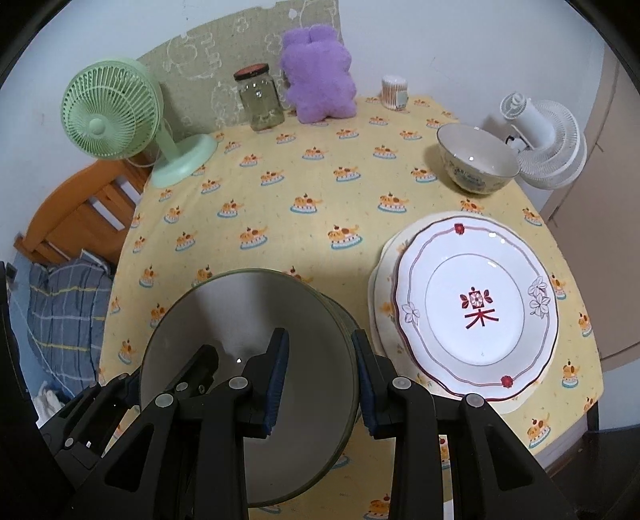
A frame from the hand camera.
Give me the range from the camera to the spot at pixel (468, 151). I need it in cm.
Depth: 28.4 centimeters.
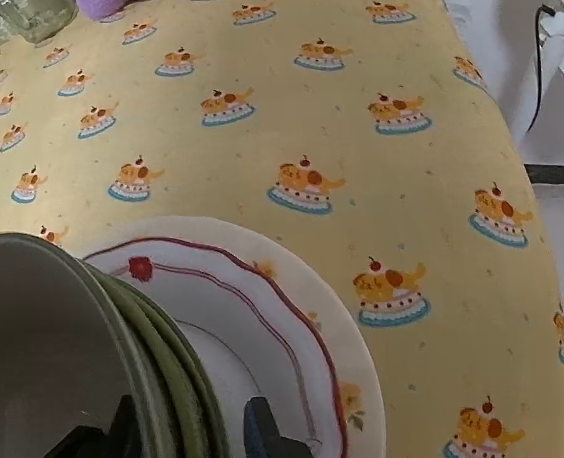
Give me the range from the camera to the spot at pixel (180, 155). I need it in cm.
Depth: 25.0 centimeters.
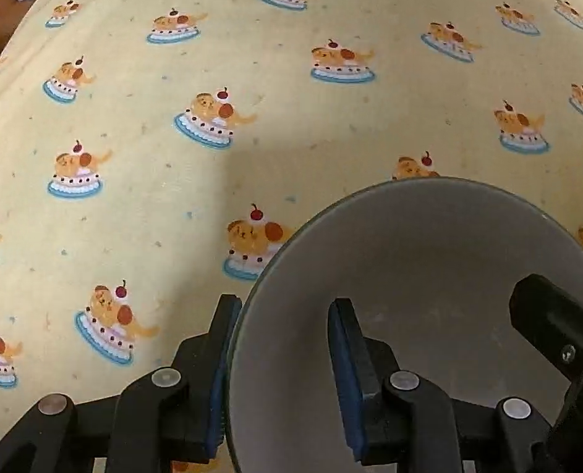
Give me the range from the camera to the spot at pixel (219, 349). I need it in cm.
Depth: 9.3 centimeters.
